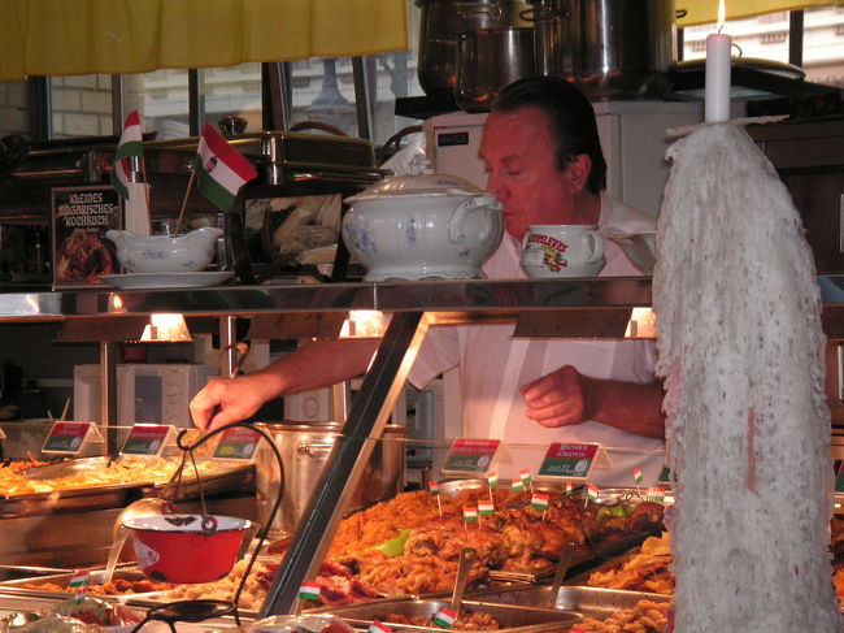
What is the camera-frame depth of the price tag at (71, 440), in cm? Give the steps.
Edges: (44, 441), (103, 441)
Actual size across the view ≈ 9.5 cm
Apparent size = 103 − 44 = 59 px
Focal length ≈ 2770 px
Depth = focal length × actual size / apparent size = 2770 × 9.5 / 59 = 446.0 cm
